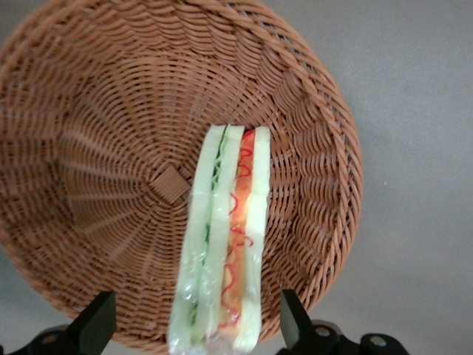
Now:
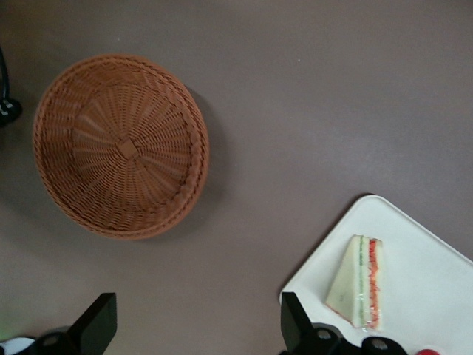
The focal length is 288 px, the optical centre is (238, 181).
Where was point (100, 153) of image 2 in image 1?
[117, 199]
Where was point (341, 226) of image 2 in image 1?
out of view
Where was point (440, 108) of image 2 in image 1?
out of view
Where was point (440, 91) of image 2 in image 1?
out of view
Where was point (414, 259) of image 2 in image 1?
out of view
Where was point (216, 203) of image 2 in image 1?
hidden
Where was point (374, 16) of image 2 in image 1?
out of view
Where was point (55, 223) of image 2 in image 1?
[62, 319]
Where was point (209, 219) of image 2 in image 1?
[335, 286]
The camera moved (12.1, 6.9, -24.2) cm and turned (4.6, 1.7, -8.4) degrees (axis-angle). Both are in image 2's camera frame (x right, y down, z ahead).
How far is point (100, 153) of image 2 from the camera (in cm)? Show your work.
In image 1: (117, 199)
Lens distortion: small
With the camera's turn undone = (117, 199) rotated by (-4.6, -1.7, 8.4) degrees = (103, 204)
Disparity in y = 204 - 153 = 51 px
Pixels from centre = 204 - 181 = 23 px
Depth = (focal length * move down - pixels from centre * move ahead) / disparity = (288 * 6.9 - 23 * (-24.2)) / 51 = (1987.2 - (-556.6)) / 51 = 2543.8 / 51 = 49.9 cm
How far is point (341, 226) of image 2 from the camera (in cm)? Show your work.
In image 1: out of view, so can't triangulate
Depth by eye ≈ 49.2 cm
